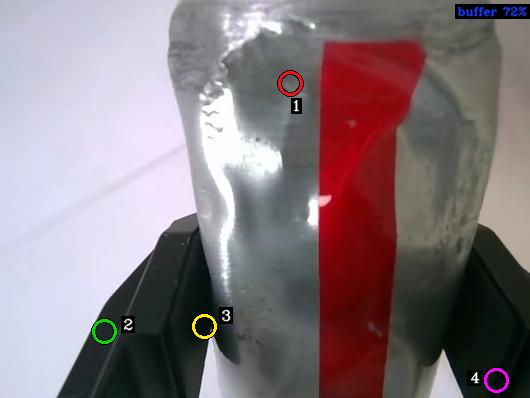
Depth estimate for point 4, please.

The depth is 6.3 centimetres.

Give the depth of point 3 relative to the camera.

It's roughly 7.8 centimetres from the lens.

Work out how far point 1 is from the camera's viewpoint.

5.6 centimetres, roughly.

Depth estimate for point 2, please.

6.1 centimetres.

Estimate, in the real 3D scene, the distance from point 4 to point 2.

About 6.5 centimetres, straight-line.

